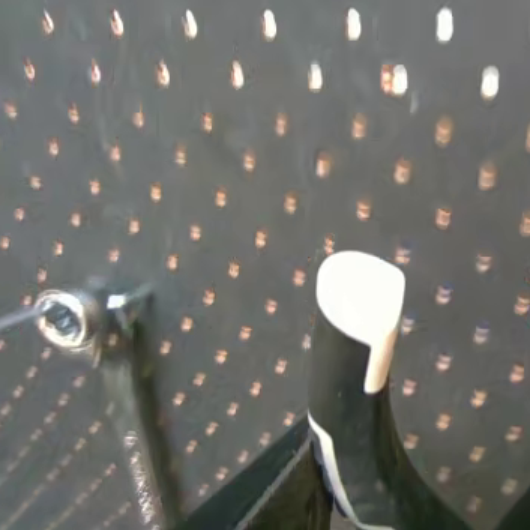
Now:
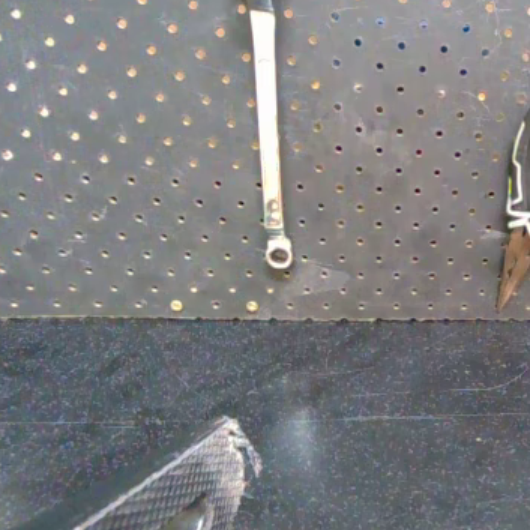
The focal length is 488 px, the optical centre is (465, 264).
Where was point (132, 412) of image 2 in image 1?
out of view
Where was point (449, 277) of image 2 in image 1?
out of view
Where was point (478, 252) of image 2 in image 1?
out of view
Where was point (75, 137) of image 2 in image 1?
out of view
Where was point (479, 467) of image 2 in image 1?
out of view
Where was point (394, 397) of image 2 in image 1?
out of view
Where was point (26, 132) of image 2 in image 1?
out of view
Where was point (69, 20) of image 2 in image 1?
out of view
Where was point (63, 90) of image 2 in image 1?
out of view
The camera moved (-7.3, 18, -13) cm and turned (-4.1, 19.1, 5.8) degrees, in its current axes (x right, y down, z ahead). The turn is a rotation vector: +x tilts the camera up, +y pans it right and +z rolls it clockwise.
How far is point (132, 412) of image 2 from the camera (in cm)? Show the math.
Match in image 1: out of view, so can't triangulate
Estimated depth ≈ 28.3 cm
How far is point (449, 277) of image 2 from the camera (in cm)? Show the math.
Match in image 1: out of view, so can't triangulate
Estimated depth ≈ 36.9 cm
